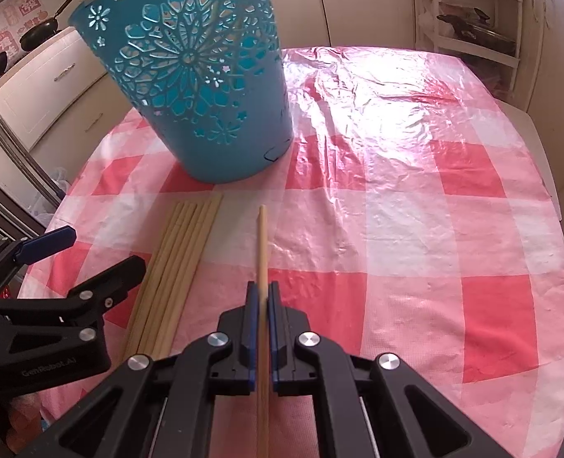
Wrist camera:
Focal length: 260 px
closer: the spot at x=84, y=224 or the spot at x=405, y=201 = The spot at x=405, y=201.
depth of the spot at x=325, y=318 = 11.1 centimetres.
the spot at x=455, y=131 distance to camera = 15.7 centimetres.
